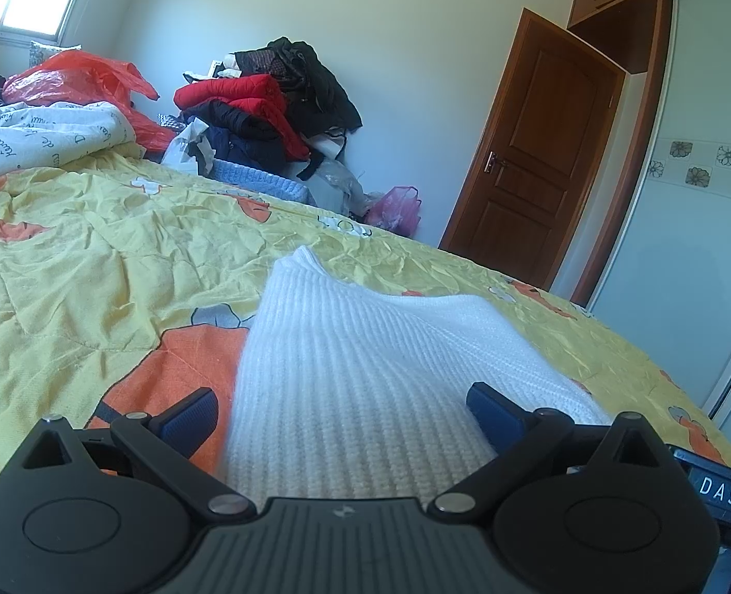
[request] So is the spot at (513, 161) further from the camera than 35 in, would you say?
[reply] Yes
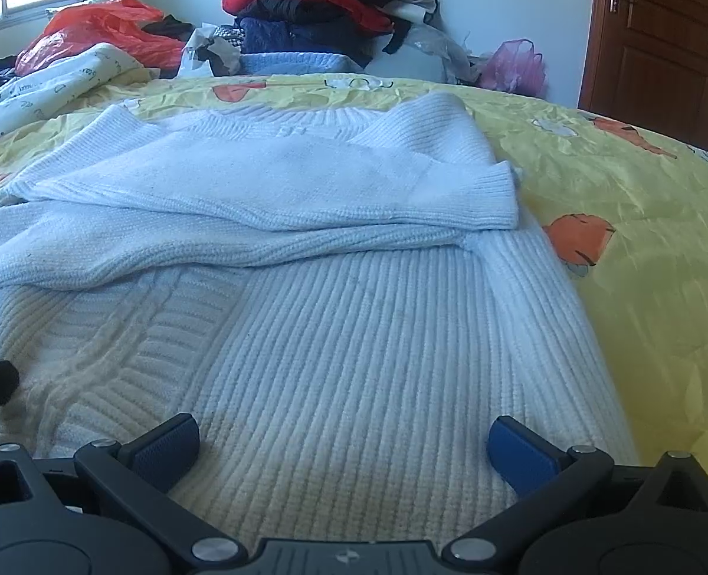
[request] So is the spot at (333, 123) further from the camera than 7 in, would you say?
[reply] Yes
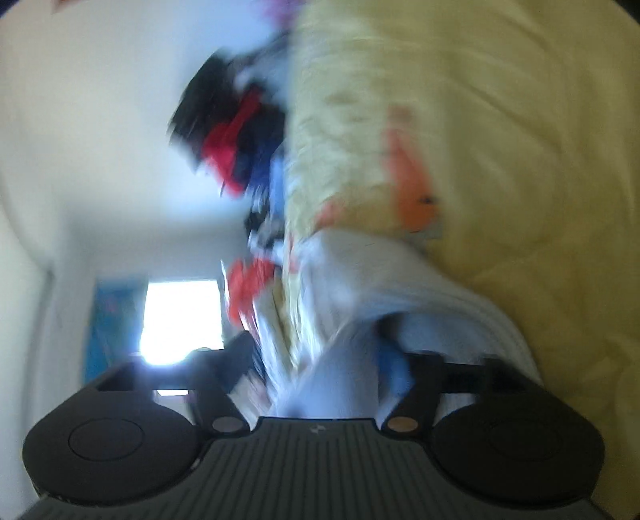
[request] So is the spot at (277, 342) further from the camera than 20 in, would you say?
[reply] Yes
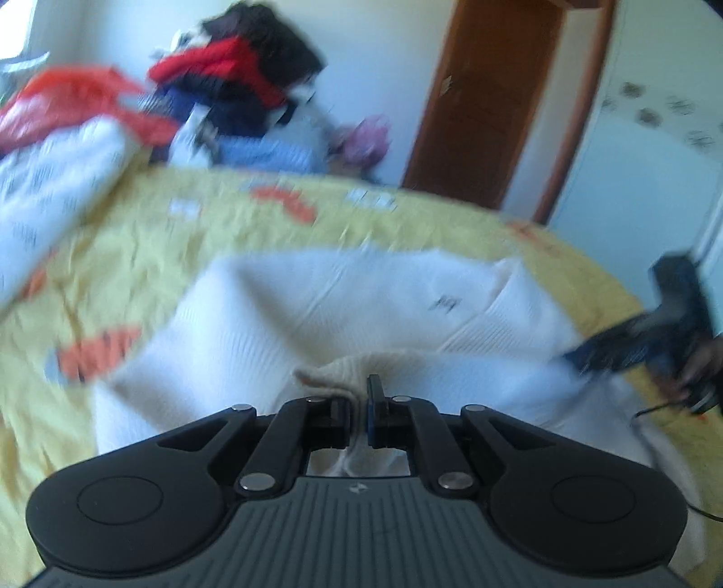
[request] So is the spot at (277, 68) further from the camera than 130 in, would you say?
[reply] No
